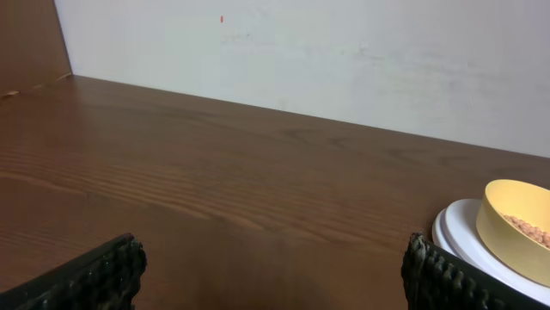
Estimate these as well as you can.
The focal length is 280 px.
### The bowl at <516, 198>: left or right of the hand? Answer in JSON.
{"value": "right"}

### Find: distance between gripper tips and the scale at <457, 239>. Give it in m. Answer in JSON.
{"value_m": 0.277}

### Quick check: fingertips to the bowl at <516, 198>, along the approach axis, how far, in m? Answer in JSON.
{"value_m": 0.191}

